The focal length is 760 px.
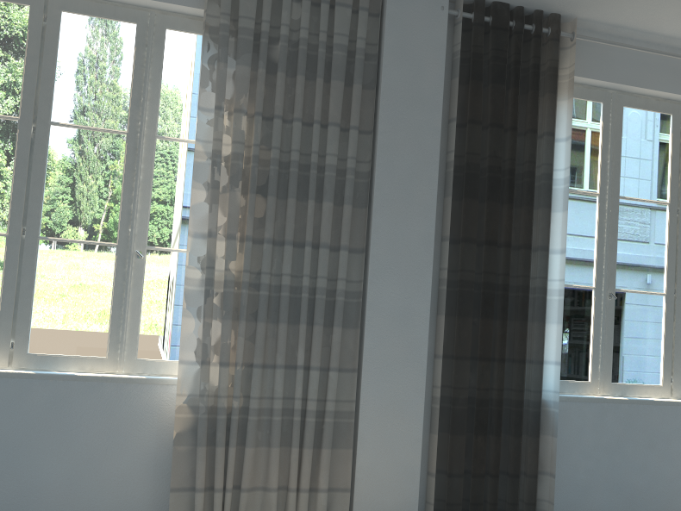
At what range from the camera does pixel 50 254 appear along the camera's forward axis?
4051 mm

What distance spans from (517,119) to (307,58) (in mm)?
1280

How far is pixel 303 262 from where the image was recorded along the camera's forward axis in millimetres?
4163

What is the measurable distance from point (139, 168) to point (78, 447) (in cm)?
148

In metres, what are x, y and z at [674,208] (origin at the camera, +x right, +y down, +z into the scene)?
(2.22, -0.32, 4.99)

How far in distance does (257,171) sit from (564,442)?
2.44 m

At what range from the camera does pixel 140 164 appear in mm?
4177

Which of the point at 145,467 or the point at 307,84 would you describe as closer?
the point at 145,467

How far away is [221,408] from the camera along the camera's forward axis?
3973 millimetres

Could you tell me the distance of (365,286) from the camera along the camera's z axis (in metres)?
4.27

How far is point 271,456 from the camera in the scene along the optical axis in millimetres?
4024

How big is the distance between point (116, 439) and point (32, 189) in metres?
1.36

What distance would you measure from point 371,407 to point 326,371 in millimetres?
313

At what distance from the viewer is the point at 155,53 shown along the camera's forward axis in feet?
14.0

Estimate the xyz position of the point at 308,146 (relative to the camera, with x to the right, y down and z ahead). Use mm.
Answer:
(-178, -608, 4281)

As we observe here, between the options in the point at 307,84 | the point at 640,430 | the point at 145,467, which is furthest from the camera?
the point at 640,430

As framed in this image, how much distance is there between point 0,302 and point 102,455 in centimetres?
93

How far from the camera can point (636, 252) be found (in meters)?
4.90

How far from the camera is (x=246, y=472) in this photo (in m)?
3.99

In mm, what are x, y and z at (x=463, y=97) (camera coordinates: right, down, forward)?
(732, -938, 4542)

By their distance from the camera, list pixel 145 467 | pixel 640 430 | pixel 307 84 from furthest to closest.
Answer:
pixel 640 430, pixel 307 84, pixel 145 467

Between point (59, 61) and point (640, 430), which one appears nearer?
point (59, 61)
